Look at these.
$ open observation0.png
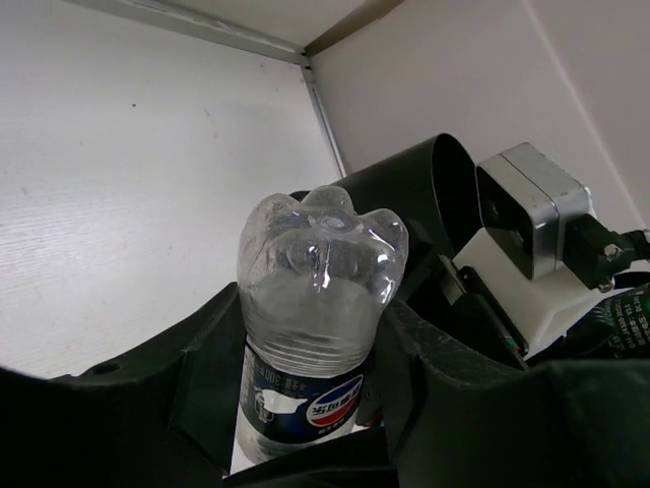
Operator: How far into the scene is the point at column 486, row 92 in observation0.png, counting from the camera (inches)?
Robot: 26.8 inches
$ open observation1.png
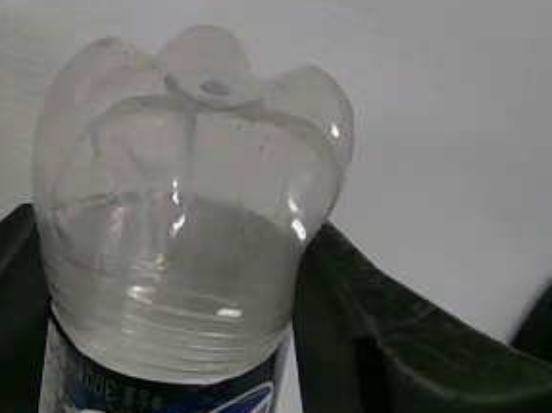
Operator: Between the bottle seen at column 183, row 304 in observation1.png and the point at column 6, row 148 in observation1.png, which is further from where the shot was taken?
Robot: the point at column 6, row 148 in observation1.png
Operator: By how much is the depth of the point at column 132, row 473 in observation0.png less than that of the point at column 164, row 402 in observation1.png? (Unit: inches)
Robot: 2.5 inches
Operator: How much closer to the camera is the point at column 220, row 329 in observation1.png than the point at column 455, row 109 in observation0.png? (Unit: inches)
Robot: 23.1 inches
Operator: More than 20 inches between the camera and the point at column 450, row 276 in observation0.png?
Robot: no
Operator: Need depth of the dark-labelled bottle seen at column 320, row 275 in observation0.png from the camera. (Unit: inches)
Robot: 5.1 inches
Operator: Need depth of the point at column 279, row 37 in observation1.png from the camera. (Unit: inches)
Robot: 10.3 inches
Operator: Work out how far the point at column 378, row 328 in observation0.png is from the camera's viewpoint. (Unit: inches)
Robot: 4.8 inches
